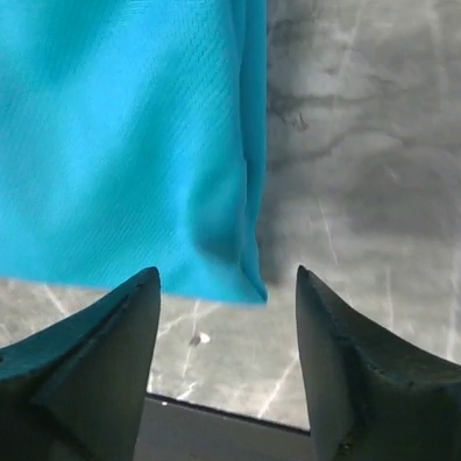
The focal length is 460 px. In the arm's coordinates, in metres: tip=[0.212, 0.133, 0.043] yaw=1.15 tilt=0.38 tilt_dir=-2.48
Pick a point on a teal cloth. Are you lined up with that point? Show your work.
Teal cloth: at (63, 97)
Going straight down, the gripper lands at: (233, 264)
Gap right in the image: about -0.057 m
Gap up in the image: about 0.050 m
Image right, in the arm's axes = (cos(yaw), sin(yaw)) = (cos(1.15), sin(1.15)) = (0.408, 0.913)
Image up, in the arm's axes = (-sin(yaw), cos(yaw)) = (-0.913, 0.408)
Move = gap right * image right + gap up * image up = -0.057 * (0.408, 0.913) + 0.050 * (-0.913, 0.408) = (-0.069, -0.032) m
Goal = tip + move = (0.212, 0.133) + (-0.069, -0.032) = (0.143, 0.101) m
Length of the move = sqrt((-0.069)^2 + (-0.032)^2) = 0.076 m
Lined up (within 0.02 m)? 0.076 >= 0.02, so no
